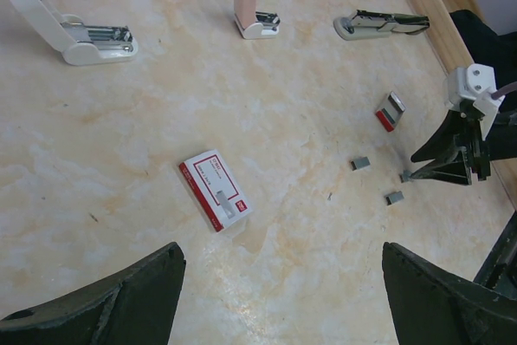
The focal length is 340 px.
how far in front of the tool tip is the stapler at column 83, row 45, along the approach
(in cm)
Answer:
17.9cm.
lateral offset of the stapler at column 83, row 45 from the gripper fingers? (in cm)
Answer:
Left: 15.5cm.
